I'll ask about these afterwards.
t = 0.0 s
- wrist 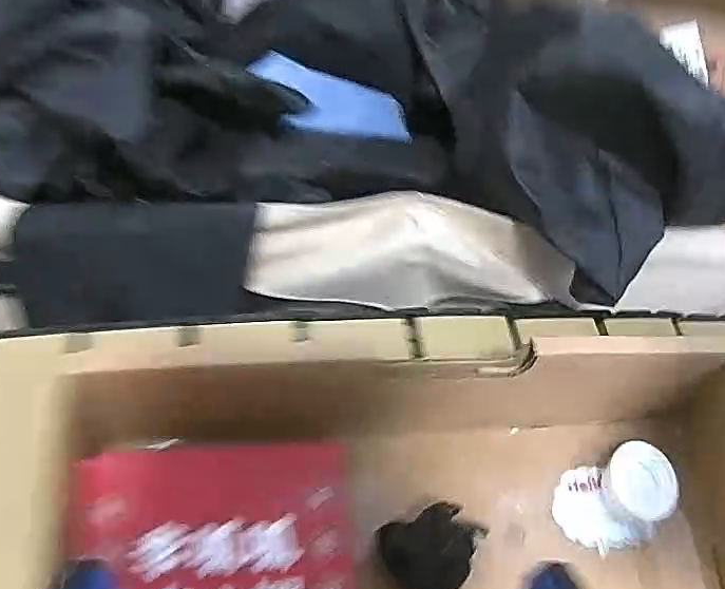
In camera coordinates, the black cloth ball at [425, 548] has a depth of 0.245 metres.
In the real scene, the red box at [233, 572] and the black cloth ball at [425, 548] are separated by 0.077 metres, point to point.
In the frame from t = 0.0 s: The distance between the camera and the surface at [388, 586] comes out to 0.260 metres.
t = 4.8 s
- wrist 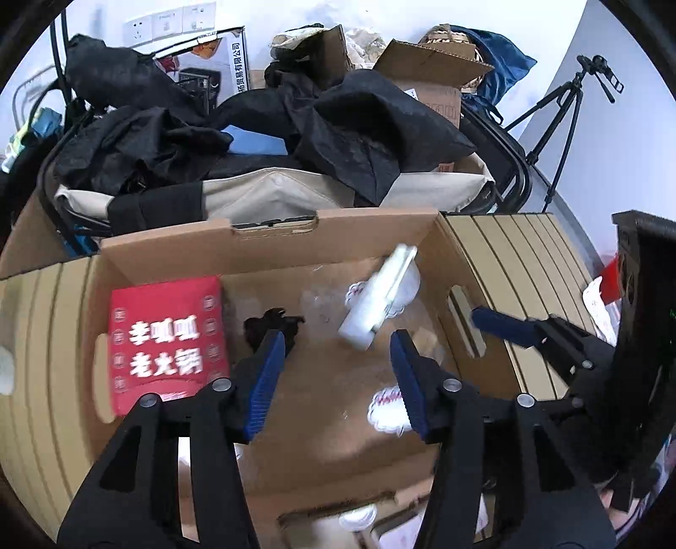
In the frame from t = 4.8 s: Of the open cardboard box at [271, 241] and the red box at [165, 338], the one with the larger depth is the open cardboard box.
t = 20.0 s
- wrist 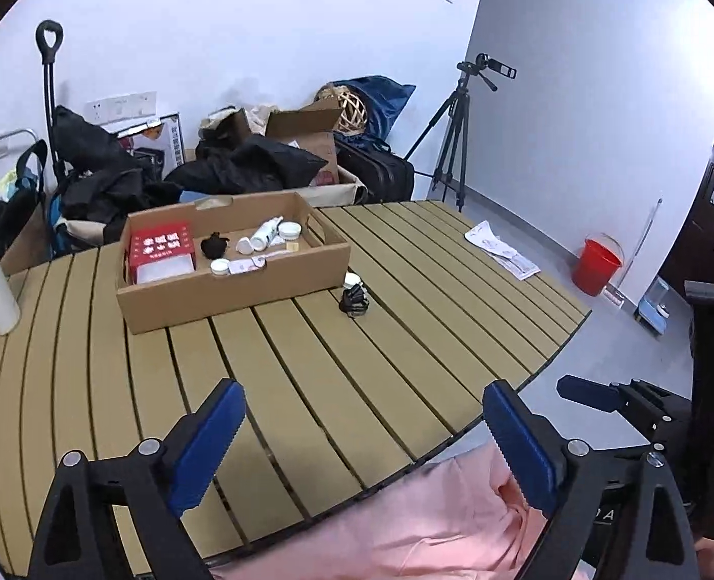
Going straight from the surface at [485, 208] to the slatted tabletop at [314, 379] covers 2.590 metres.
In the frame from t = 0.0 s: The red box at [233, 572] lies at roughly 0.222 metres from the camera.
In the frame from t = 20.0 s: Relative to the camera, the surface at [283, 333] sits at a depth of 0.373 metres.
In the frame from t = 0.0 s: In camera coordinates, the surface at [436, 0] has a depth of 0.519 metres.
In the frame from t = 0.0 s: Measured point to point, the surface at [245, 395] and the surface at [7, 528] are 0.130 metres apart.
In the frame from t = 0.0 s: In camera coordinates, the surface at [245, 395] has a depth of 0.262 metres.
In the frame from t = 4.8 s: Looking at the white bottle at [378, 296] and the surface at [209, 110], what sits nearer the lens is the white bottle at [378, 296].
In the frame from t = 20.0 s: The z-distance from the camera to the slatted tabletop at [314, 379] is 0.330 metres.
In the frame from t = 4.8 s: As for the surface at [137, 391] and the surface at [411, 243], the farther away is the surface at [411, 243].
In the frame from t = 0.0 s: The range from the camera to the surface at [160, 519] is 0.229 metres.
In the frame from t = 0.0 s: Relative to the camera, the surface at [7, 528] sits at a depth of 0.251 metres.
